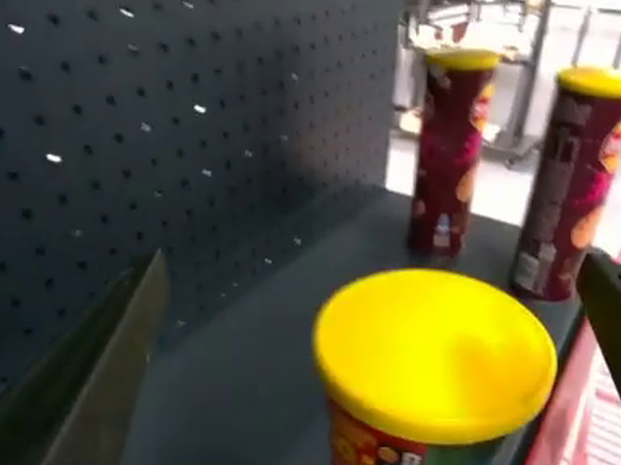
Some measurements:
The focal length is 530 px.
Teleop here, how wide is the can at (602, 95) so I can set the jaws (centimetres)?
I'd say 5.9 cm.
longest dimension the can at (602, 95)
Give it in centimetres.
It's 19.9 cm long.
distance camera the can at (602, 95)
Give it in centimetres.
It's 39.6 cm away.
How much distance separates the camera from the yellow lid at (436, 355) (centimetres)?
Approximately 15.3 cm.
